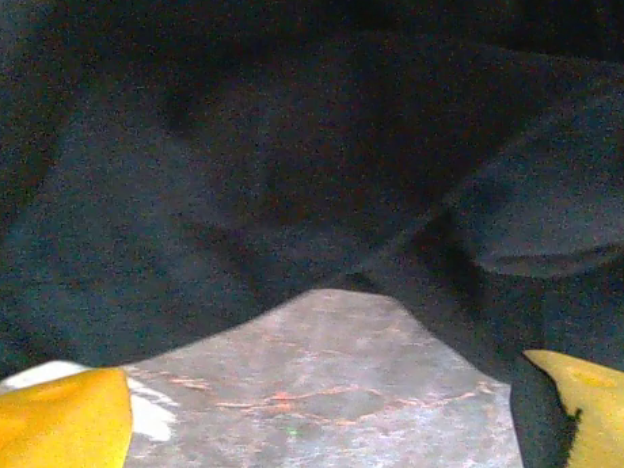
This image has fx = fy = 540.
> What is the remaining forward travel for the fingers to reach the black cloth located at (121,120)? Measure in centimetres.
About 5.6 cm along the axis.
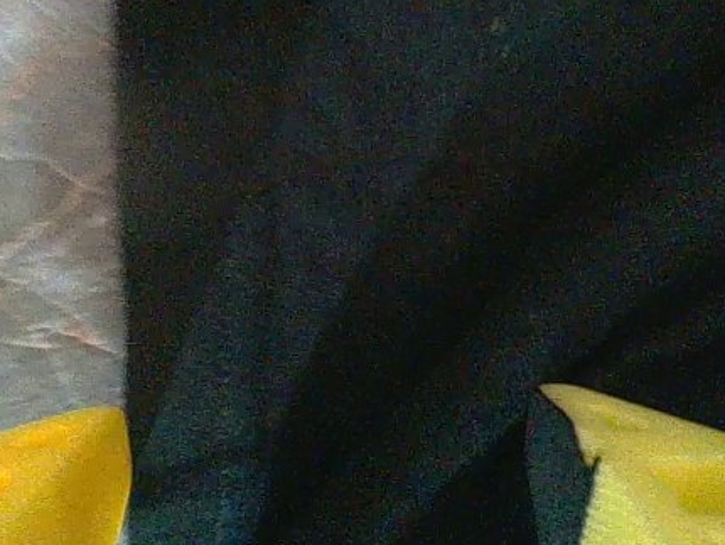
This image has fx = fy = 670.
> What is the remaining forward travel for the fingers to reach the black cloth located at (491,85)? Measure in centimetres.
About 2.4 cm along the axis.
